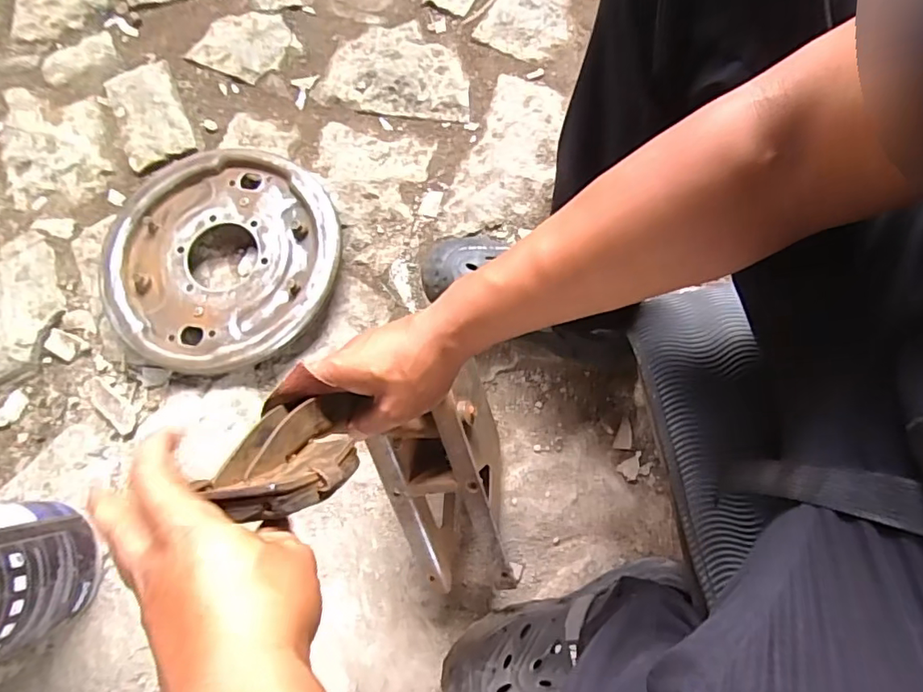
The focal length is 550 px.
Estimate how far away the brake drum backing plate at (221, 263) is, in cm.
71.5
